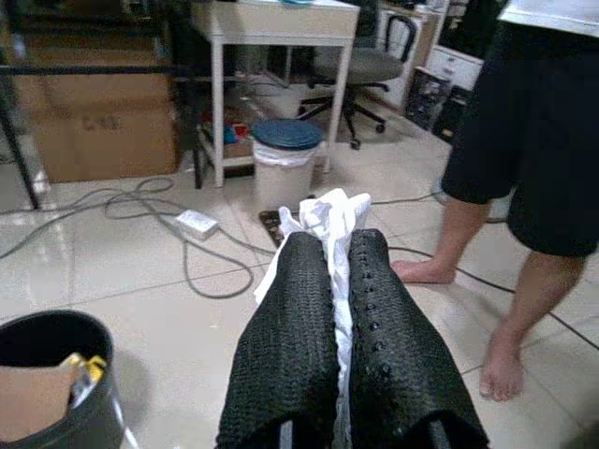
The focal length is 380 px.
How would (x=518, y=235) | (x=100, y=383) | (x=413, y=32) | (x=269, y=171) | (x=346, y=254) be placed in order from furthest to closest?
(x=413, y=32) > (x=269, y=171) > (x=518, y=235) > (x=100, y=383) > (x=346, y=254)

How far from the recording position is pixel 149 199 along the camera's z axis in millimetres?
1483

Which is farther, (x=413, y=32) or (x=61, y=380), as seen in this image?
(x=413, y=32)

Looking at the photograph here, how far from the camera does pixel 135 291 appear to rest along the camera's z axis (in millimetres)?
1117

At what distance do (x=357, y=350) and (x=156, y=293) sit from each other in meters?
1.162

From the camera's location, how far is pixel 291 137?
53.03 inches

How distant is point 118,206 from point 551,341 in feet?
5.007

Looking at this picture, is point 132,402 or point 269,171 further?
point 269,171

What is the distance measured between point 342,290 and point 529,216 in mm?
874

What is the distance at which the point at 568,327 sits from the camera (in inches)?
46.34

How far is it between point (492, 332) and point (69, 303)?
1231mm

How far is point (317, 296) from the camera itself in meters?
0.066

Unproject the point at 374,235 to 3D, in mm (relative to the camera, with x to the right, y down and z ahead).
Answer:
(18, 3, 91)

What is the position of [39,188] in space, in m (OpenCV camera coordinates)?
(-1.018, -0.131, 1.471)

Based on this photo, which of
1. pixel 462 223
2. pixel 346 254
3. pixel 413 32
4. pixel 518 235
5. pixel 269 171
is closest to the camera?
pixel 346 254

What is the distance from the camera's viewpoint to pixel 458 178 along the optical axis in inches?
38.95

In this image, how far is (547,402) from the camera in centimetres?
96.6

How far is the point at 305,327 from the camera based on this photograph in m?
0.060

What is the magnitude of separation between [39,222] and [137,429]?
0.866 meters

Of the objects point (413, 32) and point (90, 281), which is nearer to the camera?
point (90, 281)

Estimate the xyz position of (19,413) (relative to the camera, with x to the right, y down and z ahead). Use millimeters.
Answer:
(-467, 319, 631)

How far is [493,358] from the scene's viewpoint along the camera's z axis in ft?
3.267

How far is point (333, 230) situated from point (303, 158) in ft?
4.213
